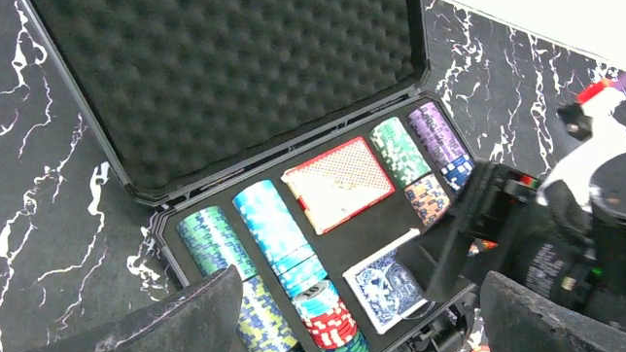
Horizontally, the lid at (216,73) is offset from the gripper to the left.
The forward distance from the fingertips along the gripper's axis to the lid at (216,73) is 24 centimeters.
